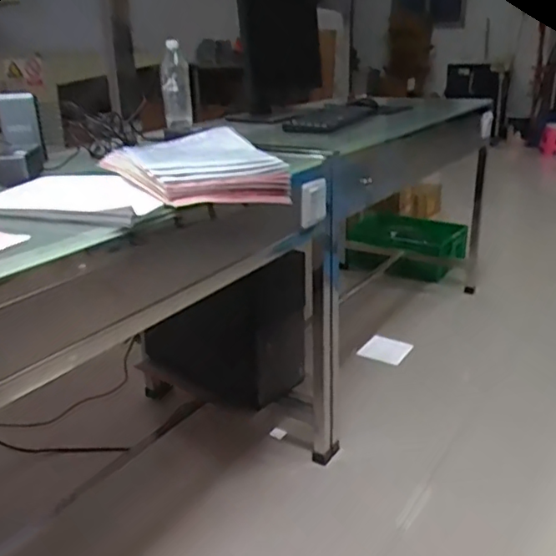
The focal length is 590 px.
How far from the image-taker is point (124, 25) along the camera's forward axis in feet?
4.425

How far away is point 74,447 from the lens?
150.2cm

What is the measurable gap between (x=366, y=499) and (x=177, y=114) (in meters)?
1.025

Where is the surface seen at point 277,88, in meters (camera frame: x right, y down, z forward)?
(-0.001, -0.536, 1.681)

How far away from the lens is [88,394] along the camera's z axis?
5.121 ft

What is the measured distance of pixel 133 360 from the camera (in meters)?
1.596

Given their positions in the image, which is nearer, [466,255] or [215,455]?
[215,455]

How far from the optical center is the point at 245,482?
1229 millimetres

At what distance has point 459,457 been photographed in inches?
57.15

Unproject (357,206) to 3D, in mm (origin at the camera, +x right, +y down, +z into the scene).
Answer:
(175, -157, 1303)

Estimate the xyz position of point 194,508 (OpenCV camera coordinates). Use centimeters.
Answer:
(-16.1, 44.6, 114.6)

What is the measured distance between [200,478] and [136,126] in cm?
81.0

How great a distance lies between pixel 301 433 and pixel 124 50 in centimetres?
97.9

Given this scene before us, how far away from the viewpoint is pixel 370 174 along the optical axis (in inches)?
50.56

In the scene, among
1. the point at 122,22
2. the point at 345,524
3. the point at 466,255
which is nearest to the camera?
the point at 345,524

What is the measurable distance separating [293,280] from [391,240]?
47.01 inches

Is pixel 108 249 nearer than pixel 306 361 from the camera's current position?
Yes

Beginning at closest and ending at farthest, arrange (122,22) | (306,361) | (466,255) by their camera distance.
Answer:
(122,22)
(306,361)
(466,255)

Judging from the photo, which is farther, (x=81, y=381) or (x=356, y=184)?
(x=81, y=381)

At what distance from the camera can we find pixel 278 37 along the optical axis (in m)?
1.567

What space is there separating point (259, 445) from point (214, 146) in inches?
27.61

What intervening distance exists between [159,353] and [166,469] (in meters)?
0.289

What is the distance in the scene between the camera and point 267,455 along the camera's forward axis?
1.379m
